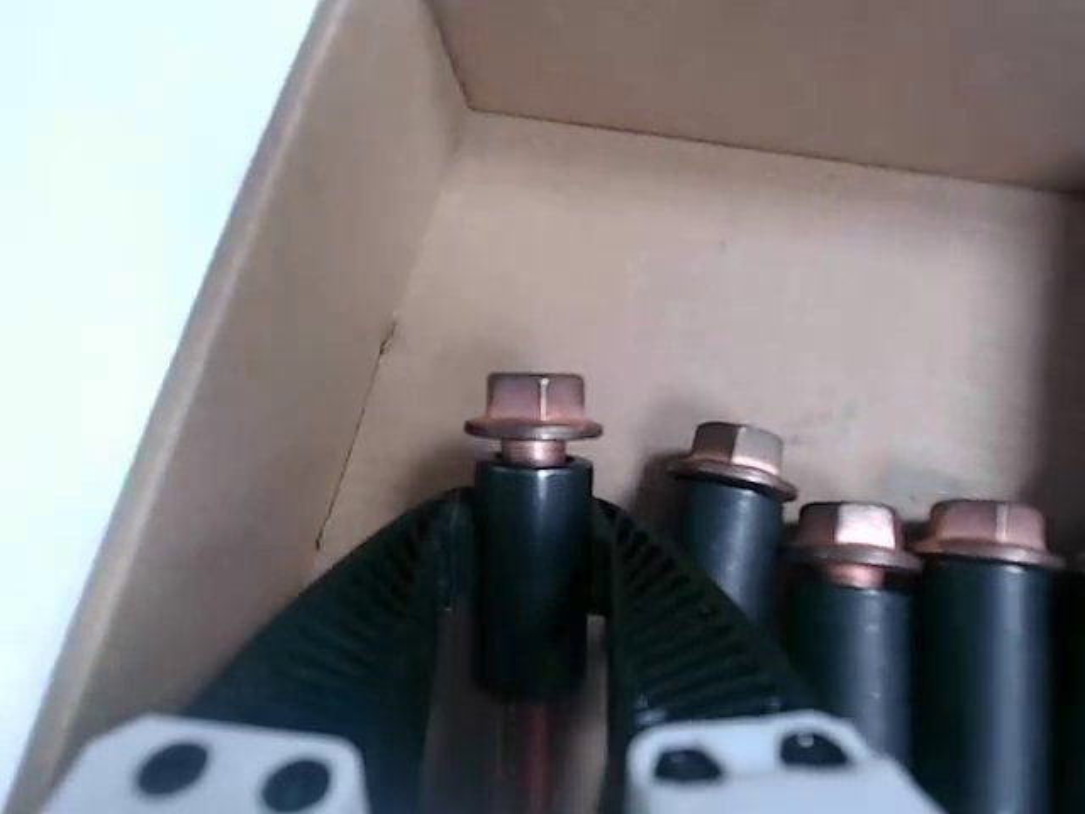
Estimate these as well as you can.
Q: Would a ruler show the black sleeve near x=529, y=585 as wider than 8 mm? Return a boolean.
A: True
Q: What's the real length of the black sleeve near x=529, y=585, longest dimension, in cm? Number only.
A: 3.6
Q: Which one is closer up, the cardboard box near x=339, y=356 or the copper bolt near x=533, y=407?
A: copper bolt
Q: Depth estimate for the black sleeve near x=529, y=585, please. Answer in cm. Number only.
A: 12.1
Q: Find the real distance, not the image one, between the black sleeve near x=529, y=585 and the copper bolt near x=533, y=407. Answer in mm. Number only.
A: 28
